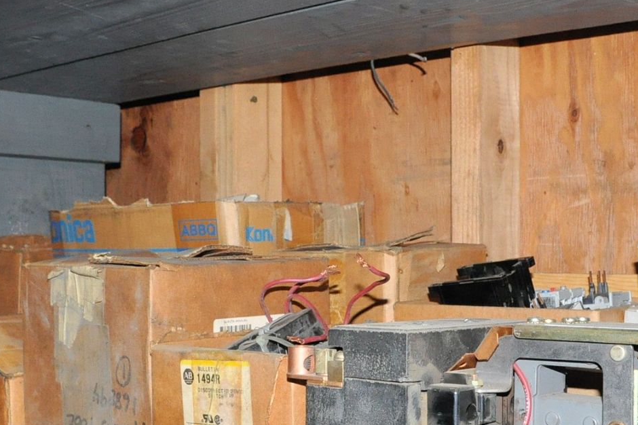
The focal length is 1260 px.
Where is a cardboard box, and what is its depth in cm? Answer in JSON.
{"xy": [205, 225], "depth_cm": 134.0}
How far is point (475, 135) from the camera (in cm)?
135.5
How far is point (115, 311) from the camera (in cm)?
113.1
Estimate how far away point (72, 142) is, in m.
1.749
